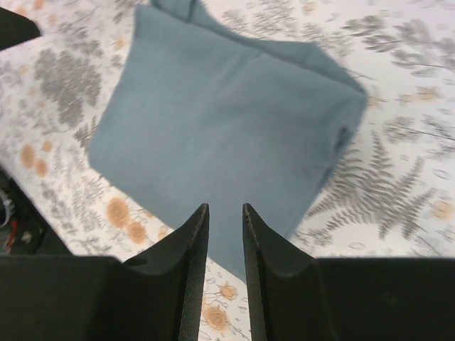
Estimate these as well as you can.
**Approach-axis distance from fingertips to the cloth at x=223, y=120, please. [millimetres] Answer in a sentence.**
Counting only the direction the gripper points, the cloth at x=223, y=120 is ahead of the jaw tips by 160 millimetres.

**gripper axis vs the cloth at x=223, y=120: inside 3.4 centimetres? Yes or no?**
No

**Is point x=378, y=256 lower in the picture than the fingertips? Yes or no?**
Yes.

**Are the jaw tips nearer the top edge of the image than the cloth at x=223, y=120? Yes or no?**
No.

